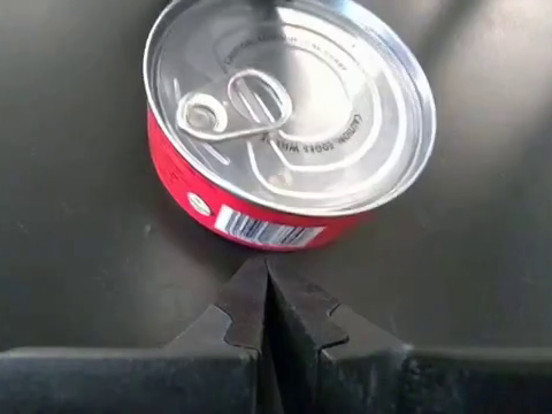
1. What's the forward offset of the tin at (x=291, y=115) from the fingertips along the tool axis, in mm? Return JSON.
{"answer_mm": 10}
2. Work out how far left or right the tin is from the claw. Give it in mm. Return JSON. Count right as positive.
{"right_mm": 6}
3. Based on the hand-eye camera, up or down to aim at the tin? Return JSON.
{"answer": "up"}
